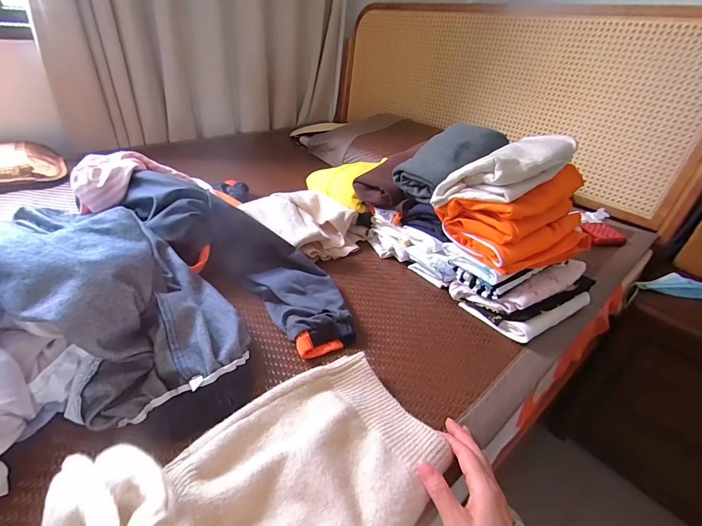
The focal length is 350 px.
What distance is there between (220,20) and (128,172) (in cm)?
82.9

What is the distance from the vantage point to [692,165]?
813mm

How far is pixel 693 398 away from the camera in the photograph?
72.8 cm

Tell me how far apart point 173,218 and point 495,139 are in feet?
1.97

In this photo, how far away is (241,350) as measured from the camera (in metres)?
0.45

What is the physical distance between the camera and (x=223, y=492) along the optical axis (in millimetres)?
324

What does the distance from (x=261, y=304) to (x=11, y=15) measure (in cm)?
119.2

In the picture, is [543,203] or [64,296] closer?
[64,296]

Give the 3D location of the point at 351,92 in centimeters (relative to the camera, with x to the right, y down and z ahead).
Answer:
(0.1, -74.3, 153.2)

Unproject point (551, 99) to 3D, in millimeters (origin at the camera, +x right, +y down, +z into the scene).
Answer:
(569, -462, 996)

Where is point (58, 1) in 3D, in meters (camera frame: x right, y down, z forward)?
(-0.745, -0.667, 0.897)

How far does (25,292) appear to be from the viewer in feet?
1.22

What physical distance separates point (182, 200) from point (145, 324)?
248mm

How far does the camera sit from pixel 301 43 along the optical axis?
1367 millimetres

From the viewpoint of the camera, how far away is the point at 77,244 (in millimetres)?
437

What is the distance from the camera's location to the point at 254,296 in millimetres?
618

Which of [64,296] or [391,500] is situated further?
[64,296]

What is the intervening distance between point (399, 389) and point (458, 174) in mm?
334

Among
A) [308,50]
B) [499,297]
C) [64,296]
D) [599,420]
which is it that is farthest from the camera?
[308,50]

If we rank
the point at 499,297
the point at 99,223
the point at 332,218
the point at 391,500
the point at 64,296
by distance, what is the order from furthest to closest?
1. the point at 332,218
2. the point at 499,297
3. the point at 99,223
4. the point at 64,296
5. the point at 391,500

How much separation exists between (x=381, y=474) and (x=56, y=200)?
36.94 inches

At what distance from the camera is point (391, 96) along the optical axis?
4.774 feet

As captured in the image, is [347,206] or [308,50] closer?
[347,206]
